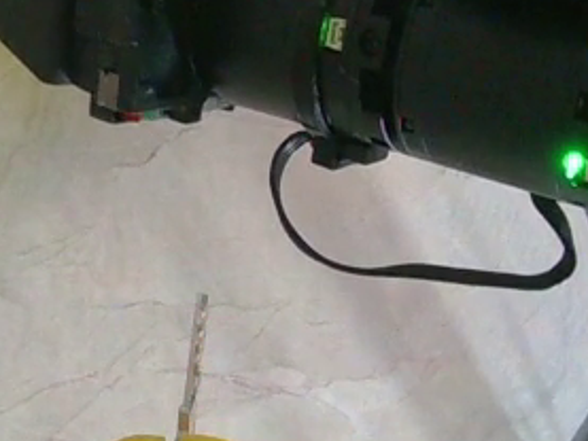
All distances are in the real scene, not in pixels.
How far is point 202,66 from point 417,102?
5.9 cm

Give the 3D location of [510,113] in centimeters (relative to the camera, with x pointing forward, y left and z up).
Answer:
(16.9, -4.1, 2.1)

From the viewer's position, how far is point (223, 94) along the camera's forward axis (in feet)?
0.698

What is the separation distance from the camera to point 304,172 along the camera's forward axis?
0.390m

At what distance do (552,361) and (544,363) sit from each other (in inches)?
0.61

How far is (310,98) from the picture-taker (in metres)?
0.192

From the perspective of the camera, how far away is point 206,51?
20.5cm

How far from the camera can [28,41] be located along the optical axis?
220mm

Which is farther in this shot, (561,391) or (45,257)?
(561,391)

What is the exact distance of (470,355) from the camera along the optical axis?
0.470 meters

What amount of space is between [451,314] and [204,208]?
188 mm

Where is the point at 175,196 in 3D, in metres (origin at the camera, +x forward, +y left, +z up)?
(0.316, 0.046, 0.009)

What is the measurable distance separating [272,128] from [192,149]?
58 millimetres

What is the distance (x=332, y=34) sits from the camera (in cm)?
18.3

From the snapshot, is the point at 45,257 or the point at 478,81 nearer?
the point at 478,81

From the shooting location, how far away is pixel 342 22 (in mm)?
182

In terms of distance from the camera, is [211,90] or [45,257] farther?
[45,257]

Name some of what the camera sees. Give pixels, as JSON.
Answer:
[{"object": "key", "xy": [196, 355]}]
